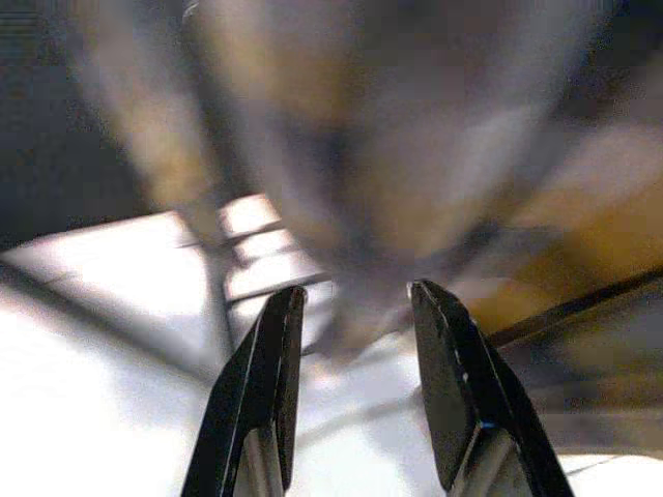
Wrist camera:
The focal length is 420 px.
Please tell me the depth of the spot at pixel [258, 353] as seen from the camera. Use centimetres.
8.1
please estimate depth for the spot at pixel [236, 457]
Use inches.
2.5
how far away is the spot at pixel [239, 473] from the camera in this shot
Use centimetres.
6.2
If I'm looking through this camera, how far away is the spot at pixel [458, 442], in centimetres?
7.3
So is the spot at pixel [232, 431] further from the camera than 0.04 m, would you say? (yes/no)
yes
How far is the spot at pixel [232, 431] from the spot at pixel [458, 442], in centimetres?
3.8
